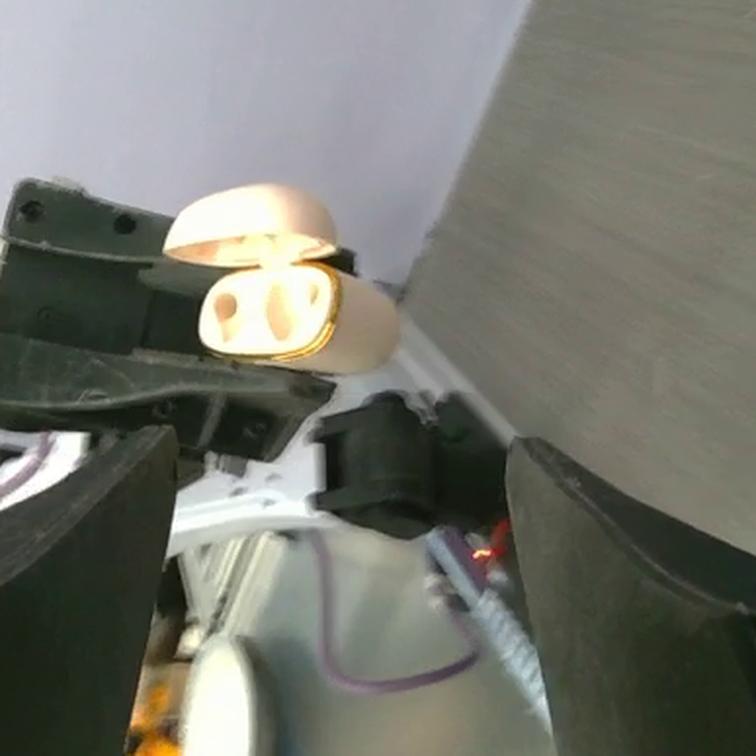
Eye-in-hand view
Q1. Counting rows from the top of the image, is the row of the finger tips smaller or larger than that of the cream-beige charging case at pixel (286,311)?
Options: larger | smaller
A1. larger

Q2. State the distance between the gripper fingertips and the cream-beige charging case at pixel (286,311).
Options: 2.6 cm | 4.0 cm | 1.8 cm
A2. 4.0 cm

